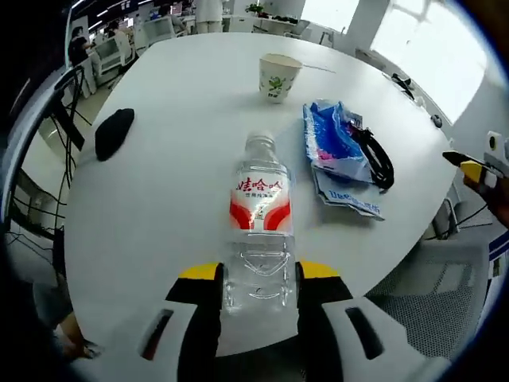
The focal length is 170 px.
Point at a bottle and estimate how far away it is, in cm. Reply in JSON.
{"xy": [255, 190], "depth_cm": 12.6}
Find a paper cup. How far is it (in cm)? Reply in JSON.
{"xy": [280, 69], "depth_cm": 20.8}
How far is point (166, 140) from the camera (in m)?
0.201
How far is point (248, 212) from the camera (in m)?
0.118
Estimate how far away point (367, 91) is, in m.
0.444
